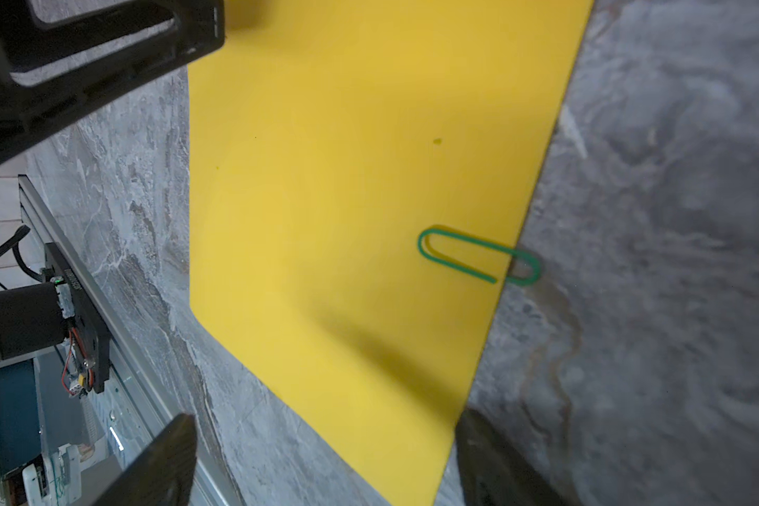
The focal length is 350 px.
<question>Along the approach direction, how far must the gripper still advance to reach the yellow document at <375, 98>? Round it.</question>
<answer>2 inches</answer>
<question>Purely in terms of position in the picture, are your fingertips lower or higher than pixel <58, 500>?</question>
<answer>higher</answer>
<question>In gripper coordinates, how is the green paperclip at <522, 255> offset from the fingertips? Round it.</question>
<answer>right by 2 inches, then up by 2 inches, then forward by 0 inches</answer>
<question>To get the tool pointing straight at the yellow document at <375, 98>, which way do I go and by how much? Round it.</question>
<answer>right by 0 inches, then up by 3 inches</answer>
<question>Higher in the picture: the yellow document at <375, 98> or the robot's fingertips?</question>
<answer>the yellow document at <375, 98></answer>
